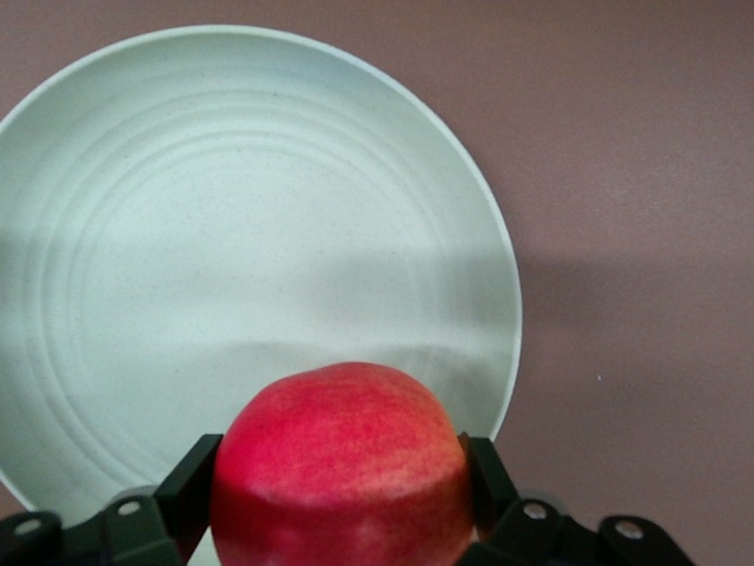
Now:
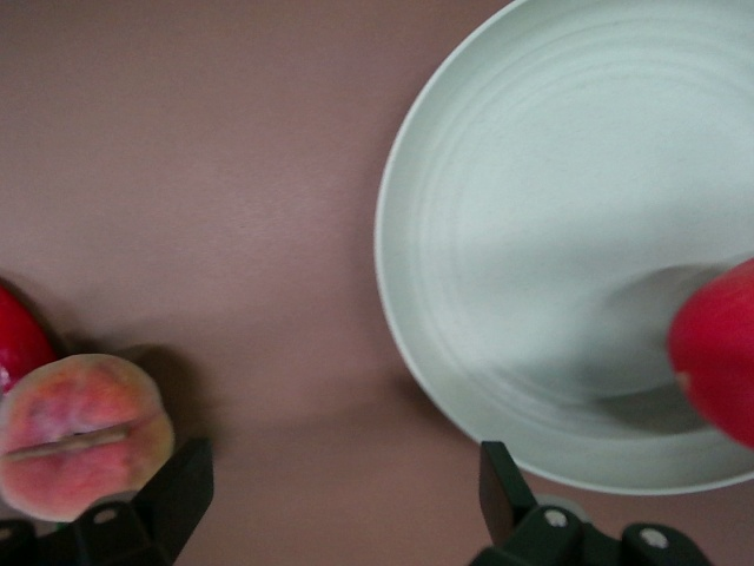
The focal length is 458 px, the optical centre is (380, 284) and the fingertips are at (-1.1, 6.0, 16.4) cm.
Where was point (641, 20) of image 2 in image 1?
[299, 99]
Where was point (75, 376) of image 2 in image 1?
out of view
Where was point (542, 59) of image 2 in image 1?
[196, 109]
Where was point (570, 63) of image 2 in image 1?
[227, 121]
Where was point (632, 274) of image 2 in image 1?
[237, 347]
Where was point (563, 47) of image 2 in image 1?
[219, 103]
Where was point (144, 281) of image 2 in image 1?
out of view
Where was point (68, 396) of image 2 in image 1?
out of view
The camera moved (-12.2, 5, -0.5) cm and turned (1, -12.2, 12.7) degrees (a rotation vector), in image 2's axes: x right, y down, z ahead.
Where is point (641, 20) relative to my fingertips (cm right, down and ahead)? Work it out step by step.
In image 1: (299, 99)
Lens distortion: small
Corrected for the turn = (299, 99) rotated by (-1, 12.2, -12.7) degrees = (360, 123)
Parallax in x = 360 - 641 = -281 px
Pixels from centre = 360 - 380 = -20 px
Depth = (focal length * move right - pixels from centre * move ahead) / parallax = (458 * (-12.2) - (-20) * (-0.5)) / (-281) = (-5587.6 - 10) / (-281) = -5597.6 / (-281) = 19.9 cm
Right of the camera ~ 11.5 cm
Down from the camera ~ -11.6 cm
From the fingertips = (right, down, depth) - fingertips = (11.5, -11.6, 19.9) - (-1.1, 6.0, 16.4) = (12.6, -17.6, 3.5) cm
Would closing now pinch that exact spot? no
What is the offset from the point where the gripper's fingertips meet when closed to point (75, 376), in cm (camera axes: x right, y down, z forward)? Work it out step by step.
In image 1: out of view, so can't triangulate
Depth by eye ~ 21.5 cm
Right of the camera ~ -14.5 cm
Down from the camera ~ 4.4 cm
From the fingertips = (right, down, depth) - fingertips = (-14.5, 4.4, 21.5) - (-1.1, 6.0, 16.4) = (-13.4, -1.6, 5.1) cm
Would closing now pinch that exact spot? no
